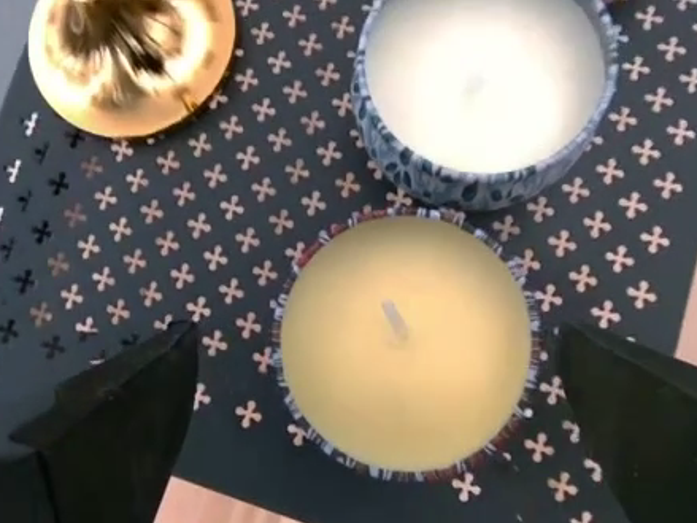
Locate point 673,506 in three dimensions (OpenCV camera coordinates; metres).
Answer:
(0.048, 0.036, 0.077)

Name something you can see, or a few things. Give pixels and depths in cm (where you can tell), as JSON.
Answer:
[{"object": "white candle", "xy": [485, 64], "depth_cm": 12.0}, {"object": "yellow candle", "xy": [405, 342], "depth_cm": 11.5}, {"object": "black mesh rack", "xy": [145, 271]}]

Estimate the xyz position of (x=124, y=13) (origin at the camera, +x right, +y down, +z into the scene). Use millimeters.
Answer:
(-64, -70, 143)

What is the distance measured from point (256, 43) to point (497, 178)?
92mm

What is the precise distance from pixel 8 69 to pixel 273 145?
4.710ft

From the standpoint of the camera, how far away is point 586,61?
0.386 ft

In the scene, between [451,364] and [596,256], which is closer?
[451,364]

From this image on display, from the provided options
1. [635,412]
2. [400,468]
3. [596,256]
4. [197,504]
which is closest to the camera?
[635,412]

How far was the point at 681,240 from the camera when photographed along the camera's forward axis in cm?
14.5

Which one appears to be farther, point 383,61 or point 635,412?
point 383,61

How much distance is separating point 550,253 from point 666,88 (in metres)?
0.059

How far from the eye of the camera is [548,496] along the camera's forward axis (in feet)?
0.457

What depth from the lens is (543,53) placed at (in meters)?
0.119

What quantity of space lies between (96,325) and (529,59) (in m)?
0.140

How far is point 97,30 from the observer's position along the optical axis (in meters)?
0.144

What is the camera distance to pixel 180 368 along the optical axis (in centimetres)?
9.3

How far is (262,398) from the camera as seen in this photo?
0.485ft

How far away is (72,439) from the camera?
62mm
